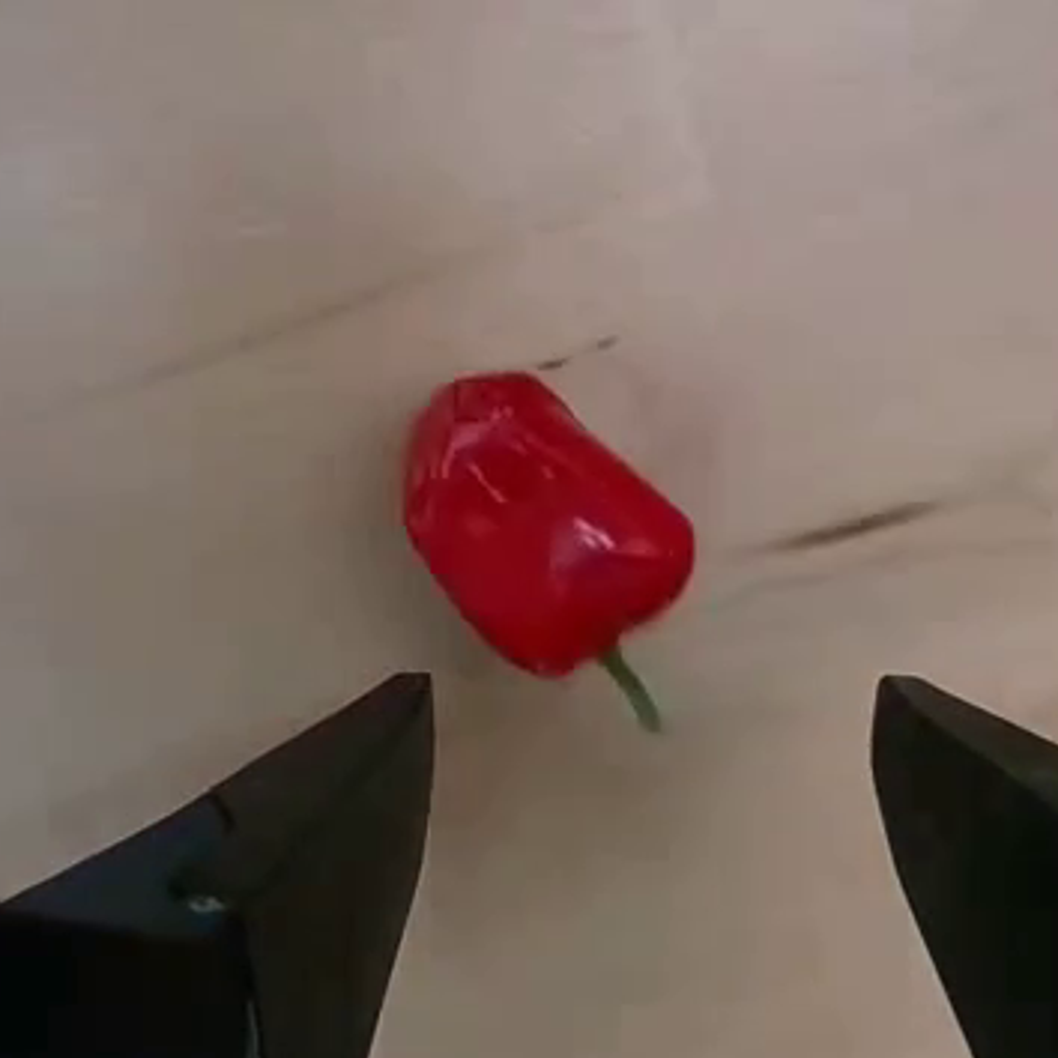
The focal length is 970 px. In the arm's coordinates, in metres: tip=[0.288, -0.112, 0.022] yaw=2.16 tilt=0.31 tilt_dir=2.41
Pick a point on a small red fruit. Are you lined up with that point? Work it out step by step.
Small red fruit: pixel (548, 524)
Spot straight below the gripper: (599, 689)
Offset right in the image ≈ -0.007 m
Offset up in the image ≈ 0.020 m
Image right, in the arm's axes = (cos(yaw), sin(yaw)) = (cos(2.16), sin(2.16)) = (-0.556, 0.831)
Image up, in the arm's axes = (-sin(yaw), cos(yaw)) = (-0.831, -0.556)
Move = offset right × image right + offset up × image up = -0.007 × (-0.556, 0.831) + 0.020 × (-0.831, -0.556) = (-0.013, -0.017) m
New position = tip + move = (0.288, -0.112) + (-0.013, -0.017) = (0.275, -0.129) m
Distance to move = √((-0.013)² + (-0.017)²) = 0.021 m
Lined up (within 0.02 m)? 0.021 ≥ 0.02, so no
